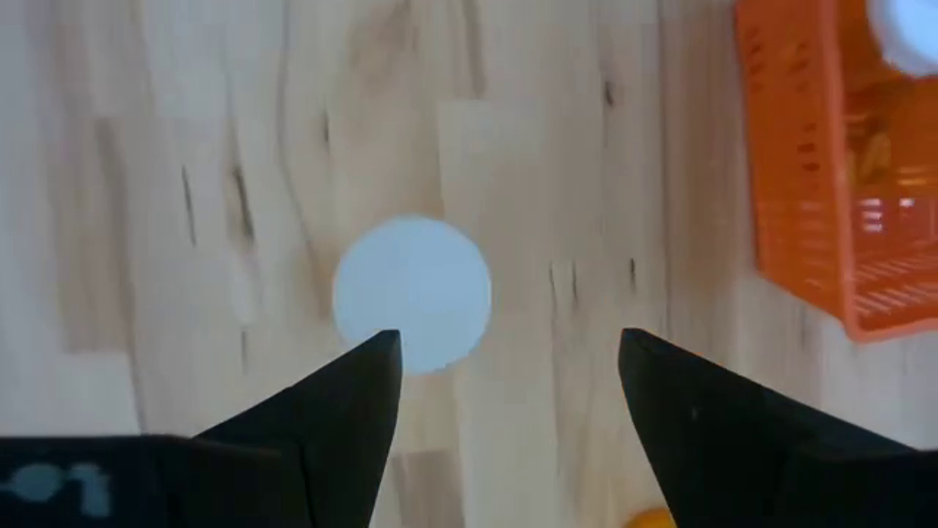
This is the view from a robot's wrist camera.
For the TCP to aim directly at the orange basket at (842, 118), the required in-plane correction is 108 mm to the right and 50 mm up.
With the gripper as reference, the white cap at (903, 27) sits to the right.
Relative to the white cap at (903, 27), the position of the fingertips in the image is lower.
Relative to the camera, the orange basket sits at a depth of 151 mm.
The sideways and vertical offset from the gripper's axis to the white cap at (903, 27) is 117 mm to the right and 75 mm up.
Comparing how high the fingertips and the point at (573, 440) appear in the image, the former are higher.
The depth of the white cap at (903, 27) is 139 mm.
